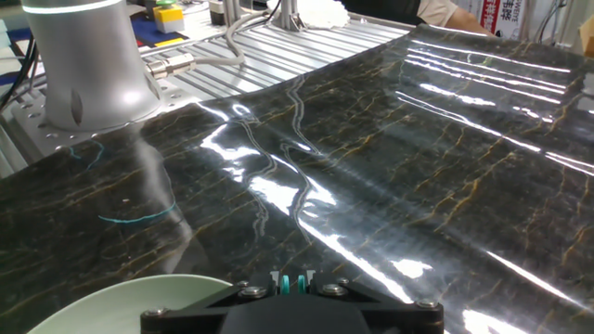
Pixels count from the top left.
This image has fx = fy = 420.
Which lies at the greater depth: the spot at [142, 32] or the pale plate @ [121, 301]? The spot at [142, 32]
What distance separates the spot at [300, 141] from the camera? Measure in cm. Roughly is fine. 55 cm
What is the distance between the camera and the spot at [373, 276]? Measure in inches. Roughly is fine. 14 in
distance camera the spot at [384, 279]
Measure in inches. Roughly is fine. 14 in
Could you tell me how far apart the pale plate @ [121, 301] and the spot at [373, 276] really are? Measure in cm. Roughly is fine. 20 cm
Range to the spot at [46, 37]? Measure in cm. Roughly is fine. 52 cm
